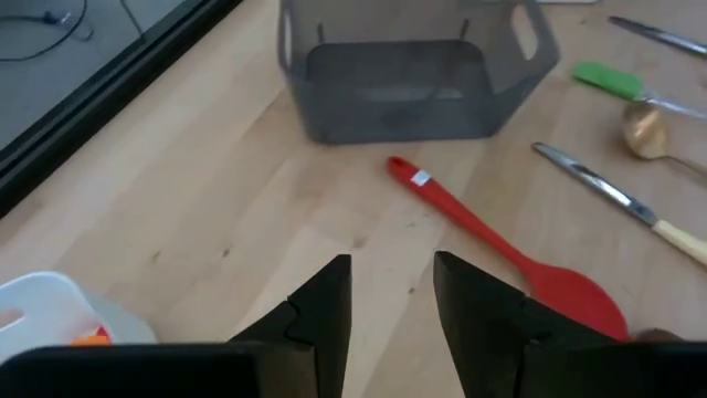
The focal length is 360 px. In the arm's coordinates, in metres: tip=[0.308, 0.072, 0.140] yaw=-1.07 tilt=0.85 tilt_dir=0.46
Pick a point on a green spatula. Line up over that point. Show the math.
Green spatula: at (616, 82)
Spot straight below the gripper: (362, 335)
Gap right in the picture ≈ 0.242 m
Gap up in the picture ≈ 0.226 m
Picture right, in the arm's axes = (cos(yaw), sin(yaw)) = (cos(-1.07), sin(-1.07)) = (0.480, -0.877)
Picture up, in the arm's axes = (-sin(yaw), cos(yaw)) = (0.877, 0.480)
Move = gap right * picture right + gap up * picture up = 0.242 * (0.480, -0.877) + 0.226 * (0.877, 0.480) = (0.314, -0.104) m
New position = tip + move = (0.308, 0.072) + (0.314, -0.104) = (0.622, -0.032) m
Distance to move = sqrt(0.314^2 + (-0.104)^2) = 0.331 m
Already lined up (within 0.02 m)? 0.331 >= 0.02, so no
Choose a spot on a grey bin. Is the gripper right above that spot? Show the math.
Grey bin: at (409, 71)
Spot straight below the gripper: (362, 335)
Gap right in the picture ≈ 0.045 m
Gap up in the picture ≈ 0.239 m
Picture right, in the arm's axes = (cos(yaw), sin(yaw)) = (cos(-1.07), sin(-1.07)) = (0.480, -0.877)
Picture up, in the arm's axes = (-sin(yaw), cos(yaw)) = (0.877, 0.480)
Move = gap right * picture right + gap up * picture up = 0.045 * (0.480, -0.877) + 0.239 * (0.877, 0.480) = (0.231, 0.075) m
New position = tip + move = (0.308, 0.072) + (0.231, 0.075) = (0.539, 0.147) m
Distance to move = sqrt(0.231^2 + 0.075^2) = 0.243 m
Lined up (within 0.02 m)? 0.243 >= 0.02, so no
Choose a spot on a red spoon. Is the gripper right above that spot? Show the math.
Red spoon: at (566, 291)
Spot straight below the gripper: (362, 335)
Gap right in the picture ≈ 0.137 m
Gap up in the picture ≈ 0.027 m
Picture right, in the arm's axes = (cos(yaw), sin(yaw)) = (cos(-1.07), sin(-1.07)) = (0.480, -0.877)
Picture up, in the arm's axes = (-sin(yaw), cos(yaw)) = (0.877, 0.480)
Move = gap right * picture right + gap up * picture up = 0.137 * (0.480, -0.877) + 0.027 * (0.877, 0.480) = (0.089, -0.107) m
New position = tip + move = (0.308, 0.072) + (0.089, -0.107) = (0.397, -0.035) m
Distance to move = sqrt(0.089^2 + (-0.107)^2) = 0.139 m
Lined up (within 0.02 m)? 0.139 >= 0.02, so no
